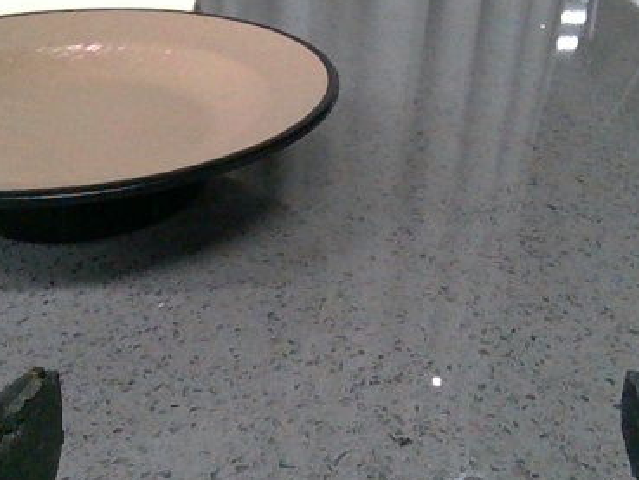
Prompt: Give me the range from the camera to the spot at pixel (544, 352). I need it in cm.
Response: 22.0 cm

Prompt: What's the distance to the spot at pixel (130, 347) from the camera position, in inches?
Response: 8.3 in

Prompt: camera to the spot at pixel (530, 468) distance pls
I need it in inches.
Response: 7.1 in

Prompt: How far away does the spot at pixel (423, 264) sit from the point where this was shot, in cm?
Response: 26.0 cm

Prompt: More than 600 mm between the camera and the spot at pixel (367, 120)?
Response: nope

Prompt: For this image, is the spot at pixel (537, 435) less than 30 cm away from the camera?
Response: yep

